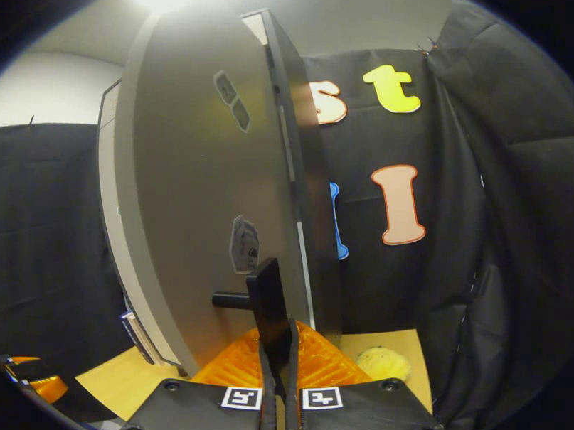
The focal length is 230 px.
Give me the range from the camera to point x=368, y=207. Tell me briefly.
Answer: I'd estimate 76.0 cm.
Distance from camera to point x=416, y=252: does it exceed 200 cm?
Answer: no
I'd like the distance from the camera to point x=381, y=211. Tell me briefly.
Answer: Somewhere near 75.1 cm.
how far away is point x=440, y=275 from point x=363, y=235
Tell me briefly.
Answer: Around 37.9 cm, point to point.
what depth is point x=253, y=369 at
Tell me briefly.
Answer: The camera is 7.8 cm from point x=253, y=369.
